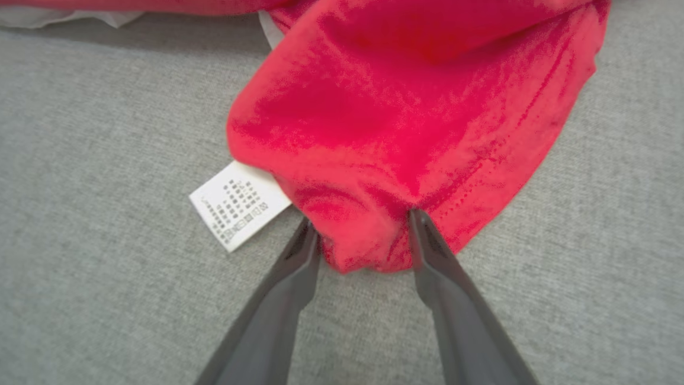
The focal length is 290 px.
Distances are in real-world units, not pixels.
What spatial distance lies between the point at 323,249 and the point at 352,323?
1.01 inches

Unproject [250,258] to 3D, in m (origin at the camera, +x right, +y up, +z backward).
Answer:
(-0.033, -0.024, -0.106)

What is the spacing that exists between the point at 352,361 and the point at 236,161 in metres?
0.080

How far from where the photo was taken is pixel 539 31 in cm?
11.9

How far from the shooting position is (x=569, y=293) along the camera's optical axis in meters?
0.091

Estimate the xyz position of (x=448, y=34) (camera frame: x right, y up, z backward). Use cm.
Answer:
(3.9, 5.9, -10.6)

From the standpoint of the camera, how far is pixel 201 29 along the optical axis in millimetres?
155

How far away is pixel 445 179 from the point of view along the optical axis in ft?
0.344

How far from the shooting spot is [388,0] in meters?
0.093

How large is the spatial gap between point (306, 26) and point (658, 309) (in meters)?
0.147

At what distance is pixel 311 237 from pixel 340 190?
1.9 centimetres

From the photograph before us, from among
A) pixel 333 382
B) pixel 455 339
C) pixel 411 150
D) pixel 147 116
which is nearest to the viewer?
pixel 455 339

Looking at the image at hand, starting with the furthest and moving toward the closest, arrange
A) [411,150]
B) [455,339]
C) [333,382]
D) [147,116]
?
[147,116], [411,150], [333,382], [455,339]

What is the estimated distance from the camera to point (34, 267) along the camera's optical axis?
116 millimetres

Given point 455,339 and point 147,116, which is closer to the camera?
point 455,339

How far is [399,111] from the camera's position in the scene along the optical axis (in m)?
0.113

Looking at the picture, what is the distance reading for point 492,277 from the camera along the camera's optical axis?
0.095 m

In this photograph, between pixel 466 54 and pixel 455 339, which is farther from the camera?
pixel 466 54

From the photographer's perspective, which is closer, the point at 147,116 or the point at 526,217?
the point at 526,217

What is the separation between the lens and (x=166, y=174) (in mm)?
122

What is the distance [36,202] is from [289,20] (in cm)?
13.6

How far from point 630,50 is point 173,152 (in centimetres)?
21.8

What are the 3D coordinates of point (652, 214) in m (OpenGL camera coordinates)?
(0.113, -0.008, -0.097)
